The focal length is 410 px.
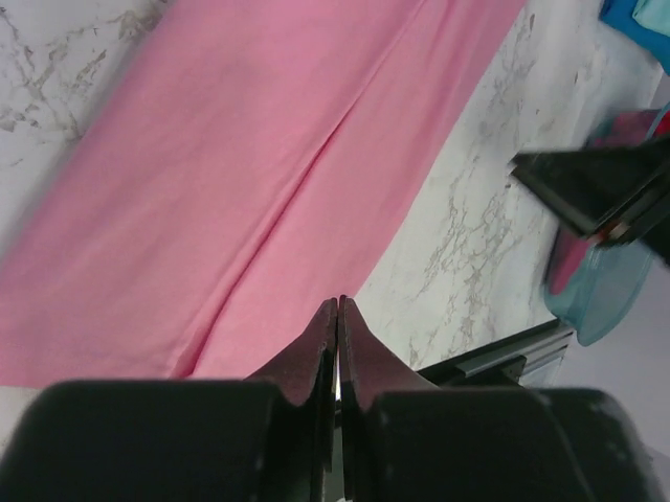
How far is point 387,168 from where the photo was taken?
1.098ft

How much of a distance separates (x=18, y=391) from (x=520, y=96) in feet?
1.547

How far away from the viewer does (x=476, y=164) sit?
41.0cm

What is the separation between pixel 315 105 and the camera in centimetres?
26.9

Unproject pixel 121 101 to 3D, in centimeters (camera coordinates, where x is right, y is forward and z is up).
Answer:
(-10.9, 20.3, 7.5)

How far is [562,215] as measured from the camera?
326 millimetres

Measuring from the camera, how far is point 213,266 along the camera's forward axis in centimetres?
27.0

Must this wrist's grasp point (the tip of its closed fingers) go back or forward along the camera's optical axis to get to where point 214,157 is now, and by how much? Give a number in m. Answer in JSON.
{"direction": "forward", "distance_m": 0.094}

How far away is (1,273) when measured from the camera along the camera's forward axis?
0.200 m

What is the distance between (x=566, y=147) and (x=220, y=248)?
462 mm

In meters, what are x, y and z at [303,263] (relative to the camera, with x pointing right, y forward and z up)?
(-0.029, 0.317, -0.008)

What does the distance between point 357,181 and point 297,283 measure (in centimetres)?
9.3

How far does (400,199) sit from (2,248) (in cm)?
27.3

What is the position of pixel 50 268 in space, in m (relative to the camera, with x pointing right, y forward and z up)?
(-0.151, 0.212, -0.008)

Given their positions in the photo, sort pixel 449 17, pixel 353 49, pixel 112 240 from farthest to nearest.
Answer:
1. pixel 449 17
2. pixel 353 49
3. pixel 112 240

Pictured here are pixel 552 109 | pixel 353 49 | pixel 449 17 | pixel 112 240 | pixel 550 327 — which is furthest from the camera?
pixel 550 327

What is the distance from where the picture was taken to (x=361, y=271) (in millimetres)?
362

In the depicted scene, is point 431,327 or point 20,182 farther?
point 431,327

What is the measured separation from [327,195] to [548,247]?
0.424 metres

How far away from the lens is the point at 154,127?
21.7 cm

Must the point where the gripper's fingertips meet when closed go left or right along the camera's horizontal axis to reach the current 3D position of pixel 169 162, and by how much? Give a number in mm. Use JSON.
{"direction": "left", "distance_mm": 94}

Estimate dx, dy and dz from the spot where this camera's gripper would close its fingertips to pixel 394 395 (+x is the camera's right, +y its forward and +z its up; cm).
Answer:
(0.6, -11.5, 0.7)

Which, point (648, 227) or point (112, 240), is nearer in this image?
point (112, 240)

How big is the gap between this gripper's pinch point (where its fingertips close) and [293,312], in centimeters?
18.6

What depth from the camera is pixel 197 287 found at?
0.881 feet

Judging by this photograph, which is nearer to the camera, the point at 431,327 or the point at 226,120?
the point at 226,120

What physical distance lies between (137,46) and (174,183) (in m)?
0.071
